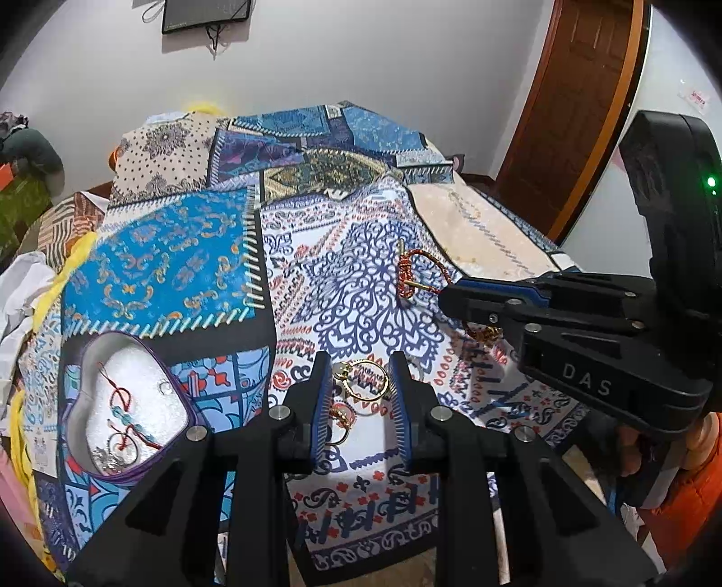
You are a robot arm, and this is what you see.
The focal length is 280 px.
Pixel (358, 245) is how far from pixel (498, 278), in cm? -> ~13.0cm
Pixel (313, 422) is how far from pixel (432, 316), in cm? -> ~11.5cm
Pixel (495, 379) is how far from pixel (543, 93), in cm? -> ~221.4cm
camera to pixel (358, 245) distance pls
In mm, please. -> ~211mm
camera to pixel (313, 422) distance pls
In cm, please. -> ~7.7cm
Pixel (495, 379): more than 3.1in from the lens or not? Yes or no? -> Yes
